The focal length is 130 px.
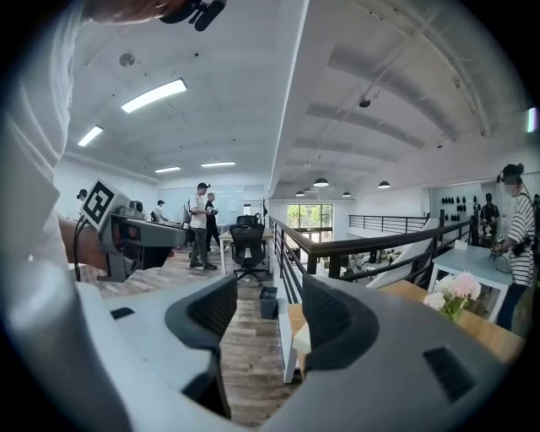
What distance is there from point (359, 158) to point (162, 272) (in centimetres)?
766.2

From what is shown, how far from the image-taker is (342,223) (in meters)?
7.072

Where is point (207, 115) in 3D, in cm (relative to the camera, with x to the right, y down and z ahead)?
(-161.6, -253.5, 260.3)

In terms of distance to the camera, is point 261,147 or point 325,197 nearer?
point 261,147

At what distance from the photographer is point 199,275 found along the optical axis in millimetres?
2140

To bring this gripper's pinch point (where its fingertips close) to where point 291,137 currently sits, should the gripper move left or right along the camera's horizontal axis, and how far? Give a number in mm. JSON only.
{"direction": "right", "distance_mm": 286}

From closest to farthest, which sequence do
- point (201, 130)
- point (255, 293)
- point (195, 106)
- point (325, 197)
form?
1. point (255, 293)
2. point (195, 106)
3. point (201, 130)
4. point (325, 197)

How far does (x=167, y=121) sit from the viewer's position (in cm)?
245.1

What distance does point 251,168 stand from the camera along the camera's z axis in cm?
523.9

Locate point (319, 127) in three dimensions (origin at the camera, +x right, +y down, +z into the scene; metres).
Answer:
(1.476, -2.560, 3.247)

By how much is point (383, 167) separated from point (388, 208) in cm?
208.3

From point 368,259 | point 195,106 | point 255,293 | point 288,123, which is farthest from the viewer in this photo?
point 368,259

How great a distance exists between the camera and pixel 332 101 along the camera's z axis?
7.251 feet

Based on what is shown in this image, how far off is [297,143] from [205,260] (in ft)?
14.717

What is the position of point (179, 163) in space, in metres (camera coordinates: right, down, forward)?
(-4.130, -2.292, 4.875)

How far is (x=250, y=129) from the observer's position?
3411 millimetres

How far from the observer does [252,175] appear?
5.336m

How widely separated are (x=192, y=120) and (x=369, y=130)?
5173mm

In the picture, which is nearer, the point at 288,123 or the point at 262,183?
the point at 288,123

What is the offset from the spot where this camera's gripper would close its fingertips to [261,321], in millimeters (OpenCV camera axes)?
(-79, 1125, 1030)

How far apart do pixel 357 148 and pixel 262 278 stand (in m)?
5.481

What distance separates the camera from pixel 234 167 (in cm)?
516.5

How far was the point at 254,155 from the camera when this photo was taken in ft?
16.694

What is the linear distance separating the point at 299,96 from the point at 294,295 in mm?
1751

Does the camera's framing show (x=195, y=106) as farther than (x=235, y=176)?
No

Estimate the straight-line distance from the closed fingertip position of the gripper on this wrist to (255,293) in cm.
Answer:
193.9

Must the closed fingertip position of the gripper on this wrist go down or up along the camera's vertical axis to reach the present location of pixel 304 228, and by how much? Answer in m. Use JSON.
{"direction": "down", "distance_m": 0.773}
